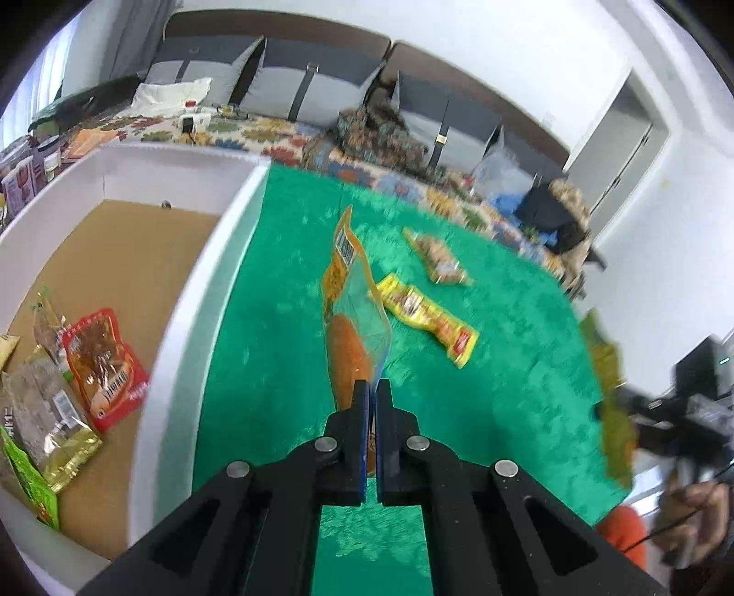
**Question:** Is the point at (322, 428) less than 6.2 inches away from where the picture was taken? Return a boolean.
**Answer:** false

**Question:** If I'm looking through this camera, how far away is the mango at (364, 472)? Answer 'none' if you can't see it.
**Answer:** none

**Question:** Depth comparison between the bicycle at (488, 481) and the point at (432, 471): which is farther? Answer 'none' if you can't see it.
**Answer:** none

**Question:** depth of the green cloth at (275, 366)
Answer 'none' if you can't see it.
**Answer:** 10.6 inches

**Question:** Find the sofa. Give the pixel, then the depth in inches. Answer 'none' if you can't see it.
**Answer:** (320, 87), 35.9 inches

